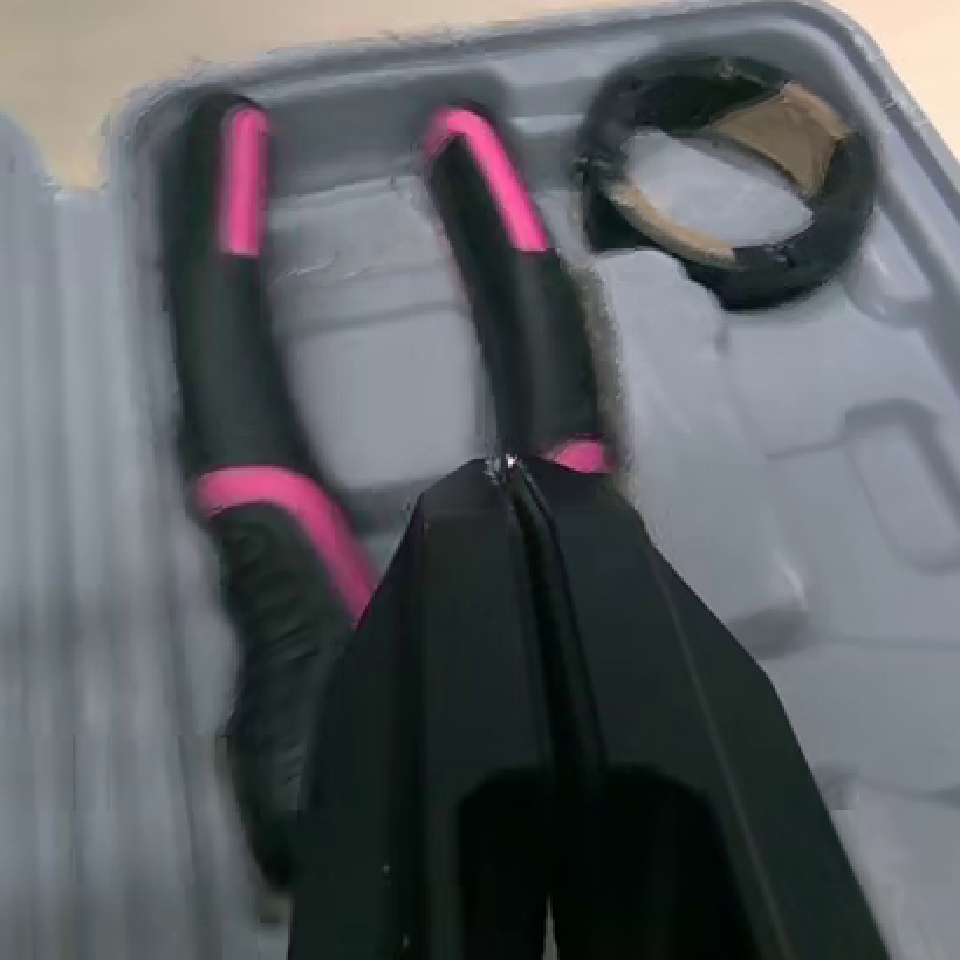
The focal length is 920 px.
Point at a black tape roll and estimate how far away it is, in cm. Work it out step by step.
Location: (745, 104)
Edges: (589, 112), (861, 238)
Apparent span = √((861 − 589)² + (238 − 112)²) = 300 px
Actual span ≈ 4.6 cm
Depth = focal length × actual span / apparent span = 920 × 4.6 / 300 = 14.1 cm
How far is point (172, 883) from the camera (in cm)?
9.5
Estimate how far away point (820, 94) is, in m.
0.16
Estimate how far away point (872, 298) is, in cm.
14.7
